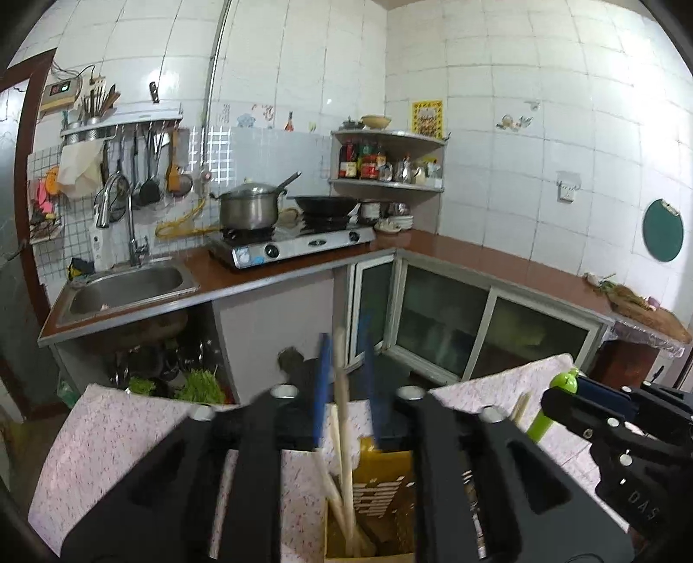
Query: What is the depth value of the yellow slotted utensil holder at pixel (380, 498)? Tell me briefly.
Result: About 18.4 centimeters from the camera.
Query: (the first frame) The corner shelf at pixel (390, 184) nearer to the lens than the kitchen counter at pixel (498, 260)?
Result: no
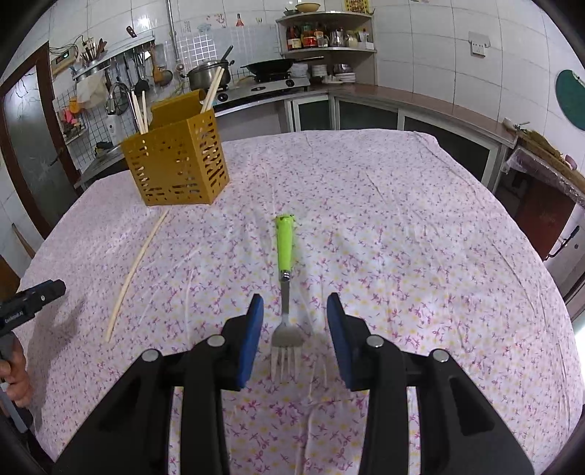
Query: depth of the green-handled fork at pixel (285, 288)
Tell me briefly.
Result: It's 19.9 centimeters away.
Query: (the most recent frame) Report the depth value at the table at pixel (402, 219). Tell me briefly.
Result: About 24.6 centimeters from the camera.
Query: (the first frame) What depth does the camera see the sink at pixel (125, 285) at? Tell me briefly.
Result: Roughly 78.2 centimeters.
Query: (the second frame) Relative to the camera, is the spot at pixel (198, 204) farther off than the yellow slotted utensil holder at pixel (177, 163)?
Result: yes
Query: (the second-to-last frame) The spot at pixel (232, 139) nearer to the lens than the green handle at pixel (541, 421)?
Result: no
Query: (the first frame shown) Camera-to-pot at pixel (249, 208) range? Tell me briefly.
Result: Close to 94.1 centimeters.
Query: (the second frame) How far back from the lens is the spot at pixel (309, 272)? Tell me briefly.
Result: Estimated at 20.8 centimeters.
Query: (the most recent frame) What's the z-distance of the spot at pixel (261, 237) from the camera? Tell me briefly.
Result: Estimated at 25.2 centimeters.
